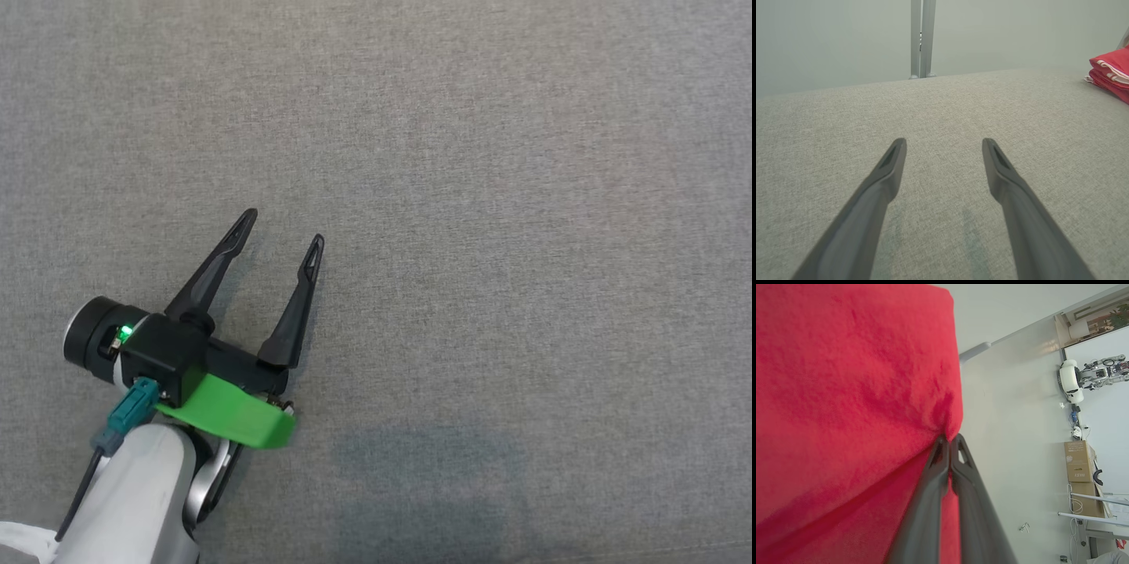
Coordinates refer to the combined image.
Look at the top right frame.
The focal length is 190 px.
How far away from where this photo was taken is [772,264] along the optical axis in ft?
0.321

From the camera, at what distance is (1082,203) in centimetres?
15.4

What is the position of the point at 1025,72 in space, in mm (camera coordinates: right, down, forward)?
(190, -155, 431)

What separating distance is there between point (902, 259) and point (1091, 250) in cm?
12.5

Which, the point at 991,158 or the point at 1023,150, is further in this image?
the point at 1023,150

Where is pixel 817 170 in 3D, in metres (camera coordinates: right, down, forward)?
(-0.100, 0.025, 0.147)

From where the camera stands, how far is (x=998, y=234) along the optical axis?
4.98 inches

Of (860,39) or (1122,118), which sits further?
(860,39)

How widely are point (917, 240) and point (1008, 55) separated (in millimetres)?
832

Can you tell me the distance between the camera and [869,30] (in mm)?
508

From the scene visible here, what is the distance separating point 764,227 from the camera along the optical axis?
111 mm

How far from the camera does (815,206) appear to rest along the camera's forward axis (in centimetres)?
12.6

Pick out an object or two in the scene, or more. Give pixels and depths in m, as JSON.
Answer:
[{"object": "metal post", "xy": [926, 39], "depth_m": 0.603}]

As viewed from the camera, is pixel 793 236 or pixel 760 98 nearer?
pixel 793 236

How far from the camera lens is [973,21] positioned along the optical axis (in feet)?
2.082

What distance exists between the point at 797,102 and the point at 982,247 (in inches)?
10.39

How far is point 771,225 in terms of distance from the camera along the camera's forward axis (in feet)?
0.369

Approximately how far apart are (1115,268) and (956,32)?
0.688 meters
